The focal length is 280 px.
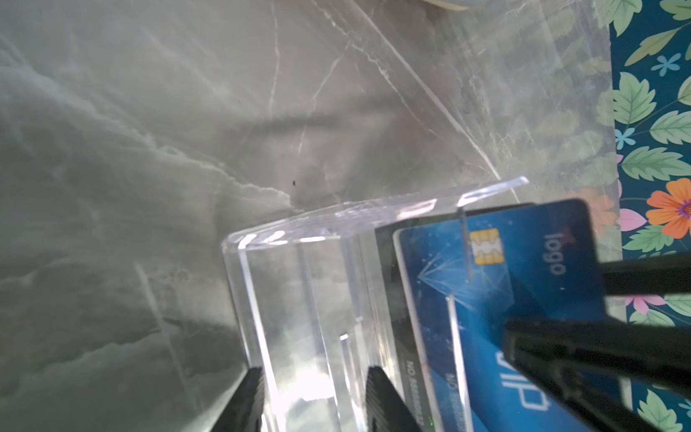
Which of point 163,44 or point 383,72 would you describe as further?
point 383,72

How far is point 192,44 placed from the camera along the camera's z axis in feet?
0.316

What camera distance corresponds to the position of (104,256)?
0.256 feet

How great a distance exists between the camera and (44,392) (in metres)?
0.069

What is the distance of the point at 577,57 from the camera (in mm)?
383

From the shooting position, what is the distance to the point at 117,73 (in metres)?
0.082

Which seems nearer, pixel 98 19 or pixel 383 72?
pixel 98 19

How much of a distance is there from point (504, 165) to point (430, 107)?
0.327 ft

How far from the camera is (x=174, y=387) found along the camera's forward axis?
88 mm

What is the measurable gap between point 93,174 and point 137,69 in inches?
1.37

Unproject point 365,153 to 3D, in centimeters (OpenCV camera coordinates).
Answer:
(0.9, -3.0, 14.6)

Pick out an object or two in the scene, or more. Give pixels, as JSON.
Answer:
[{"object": "clear acrylic stand", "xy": [299, 274]}]

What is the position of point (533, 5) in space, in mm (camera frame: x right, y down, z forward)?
(180, -191, 296)

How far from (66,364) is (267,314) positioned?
0.197 ft

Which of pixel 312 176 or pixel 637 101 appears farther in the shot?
pixel 637 101

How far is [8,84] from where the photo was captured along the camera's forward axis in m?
0.067

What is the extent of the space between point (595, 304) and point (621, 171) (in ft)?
1.968

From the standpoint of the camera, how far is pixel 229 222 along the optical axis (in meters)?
0.101
